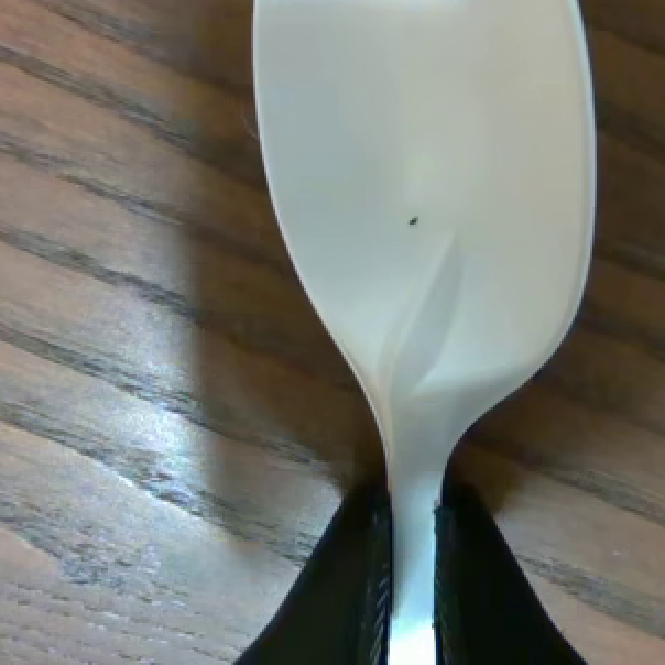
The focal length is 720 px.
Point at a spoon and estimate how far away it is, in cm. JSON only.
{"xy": [423, 78], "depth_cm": 7.8}
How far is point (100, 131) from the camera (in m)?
0.08
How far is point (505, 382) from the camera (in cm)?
8.9
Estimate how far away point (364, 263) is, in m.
0.09
